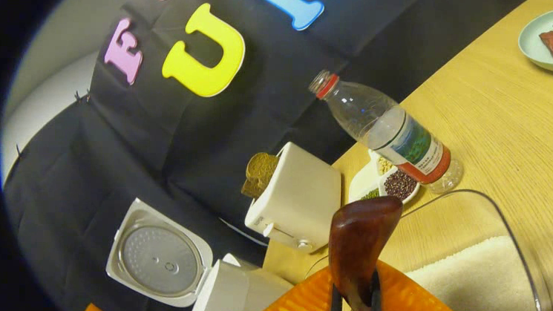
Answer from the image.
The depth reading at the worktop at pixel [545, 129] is 5 inches.
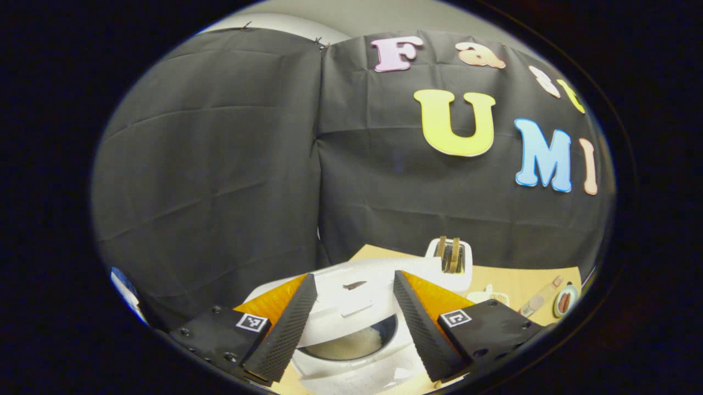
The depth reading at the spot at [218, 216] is 17 inches.
